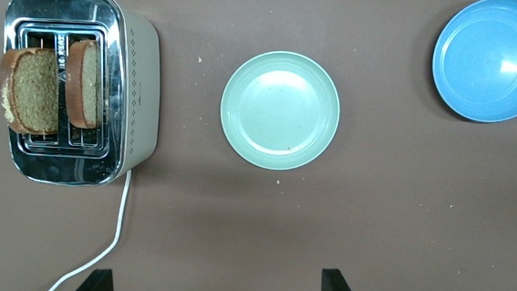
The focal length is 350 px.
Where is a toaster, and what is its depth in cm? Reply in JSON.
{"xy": [62, 15], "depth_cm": 42.3}
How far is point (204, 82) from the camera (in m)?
0.610
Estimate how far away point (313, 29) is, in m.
0.591
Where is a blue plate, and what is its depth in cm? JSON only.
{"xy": [480, 57], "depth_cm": 58.3}
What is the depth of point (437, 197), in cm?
62.6
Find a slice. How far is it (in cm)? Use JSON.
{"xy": [28, 70], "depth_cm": 41.5}
